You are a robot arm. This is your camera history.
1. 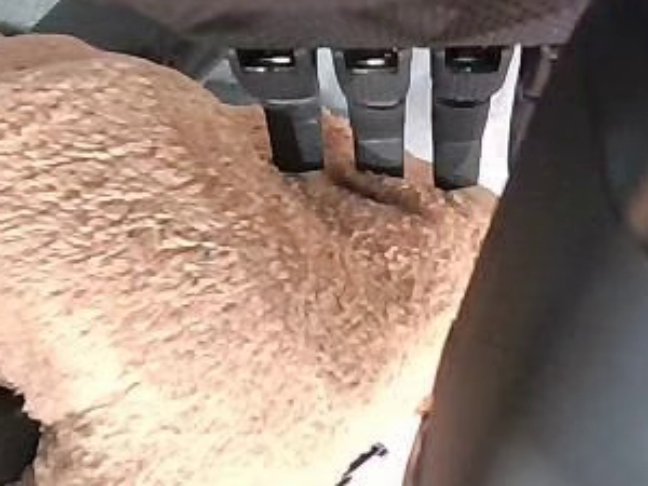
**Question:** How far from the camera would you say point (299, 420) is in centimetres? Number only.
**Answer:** 14.1

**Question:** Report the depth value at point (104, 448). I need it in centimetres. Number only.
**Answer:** 13.5

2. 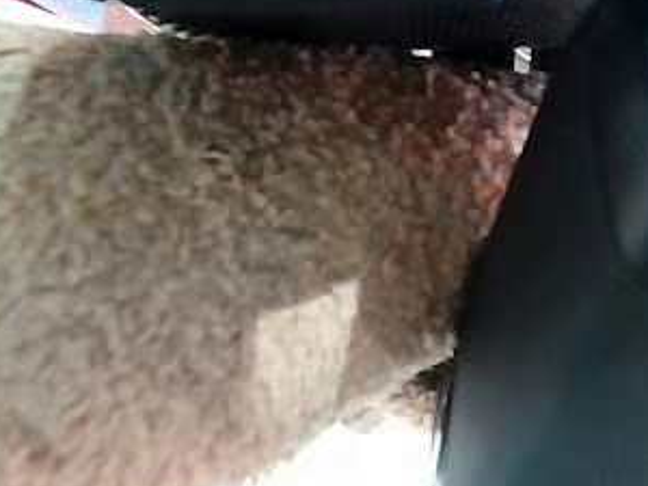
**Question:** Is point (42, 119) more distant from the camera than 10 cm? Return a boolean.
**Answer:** False

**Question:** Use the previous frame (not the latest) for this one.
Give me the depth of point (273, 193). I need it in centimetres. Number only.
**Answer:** 14.7

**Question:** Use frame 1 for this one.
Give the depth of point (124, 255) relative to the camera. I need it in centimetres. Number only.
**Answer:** 13.3

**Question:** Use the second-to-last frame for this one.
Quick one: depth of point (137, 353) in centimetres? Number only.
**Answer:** 13.1

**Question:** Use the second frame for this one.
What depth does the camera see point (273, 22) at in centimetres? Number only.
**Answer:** 7.2

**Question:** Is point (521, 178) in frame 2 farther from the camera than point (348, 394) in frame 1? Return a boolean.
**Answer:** False

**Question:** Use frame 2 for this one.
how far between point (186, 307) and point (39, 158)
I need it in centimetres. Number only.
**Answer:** 2.0

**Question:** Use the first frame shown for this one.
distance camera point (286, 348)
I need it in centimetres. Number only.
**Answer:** 13.8

